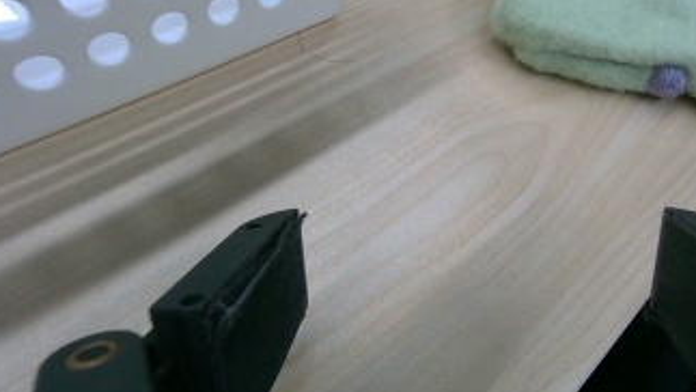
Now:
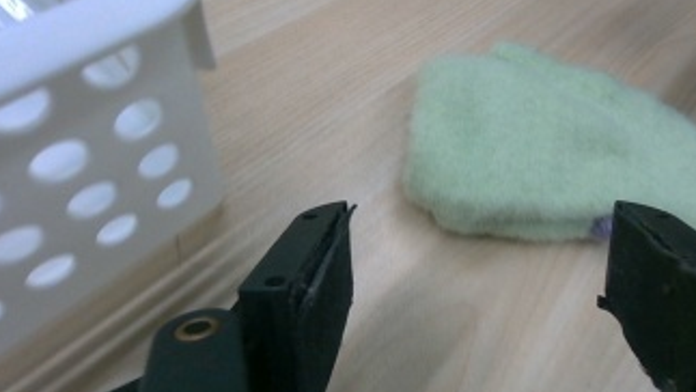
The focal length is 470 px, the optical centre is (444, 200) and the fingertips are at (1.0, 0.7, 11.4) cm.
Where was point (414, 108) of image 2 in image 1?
out of view
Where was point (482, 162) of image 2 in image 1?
[562, 2]
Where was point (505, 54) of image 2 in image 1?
out of view
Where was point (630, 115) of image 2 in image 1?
out of view
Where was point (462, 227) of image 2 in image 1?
[539, 60]
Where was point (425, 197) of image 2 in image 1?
[513, 22]
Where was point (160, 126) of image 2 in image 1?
out of view
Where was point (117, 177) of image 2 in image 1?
out of view
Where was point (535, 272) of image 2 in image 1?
[597, 112]
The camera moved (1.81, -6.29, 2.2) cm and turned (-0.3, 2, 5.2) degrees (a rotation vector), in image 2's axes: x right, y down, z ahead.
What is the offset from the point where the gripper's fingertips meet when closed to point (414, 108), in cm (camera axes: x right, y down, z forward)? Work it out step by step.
Same point in image 1: out of view, so can't triangulate
Depth ≈ 15.1 cm
Right of the camera = (x − centre x) × depth ÷ focal length = (414 − 444) × 15.1 ÷ 470 = -1.0 cm
Down from the camera = (y − centre y) × depth ÷ focal length = (108 − 200) × 15.1 ÷ 470 = -3.0 cm
Offset = (right, down, depth) − fingertips = (-1.0, -3.0, 15.1) − (1.0, 0.7, 11.4) = (-2.0, -3.7, 3.7) cm
Would the fingertips close on that exact spot? no
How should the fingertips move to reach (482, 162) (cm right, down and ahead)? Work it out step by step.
Same point in image 1: (562, 2)
Lens distortion: small
Without the rotation = (562, 2) rotated by (0.3, -2, -5.2) degrees = (527, -9)
Shift in y = -9 − 162 = -171 px
Pixels from centre = -9 − 200 = -209 px
Depth = (focal length × move down − pixels from centre × move ahead) ÷ shift = (470 × (-6.29) − (-209) × 2.2) ÷ (-171) = (-2956.3 − (-459.8)) ÷ (-171) = -2496.5 ÷ (-171) = 14.6 cm
Right of the camera = (x − centre x) × depth ÷ focal length = (482 − 444) × 14.6 ÷ 470 = 1.2 cm
Down from the camera = (y − centre y) × depth ÷ focal length = (162 − 200) × 14.6 ÷ 470 = -1.2 cm
Offset = (right, down, depth) − fingertips = (1.2, -1.2, 14.6) − (1.0, 0.7, 11.4) = (0.2, -1.9, 3.2) cm
Would the fingertips close on that exact spot? no
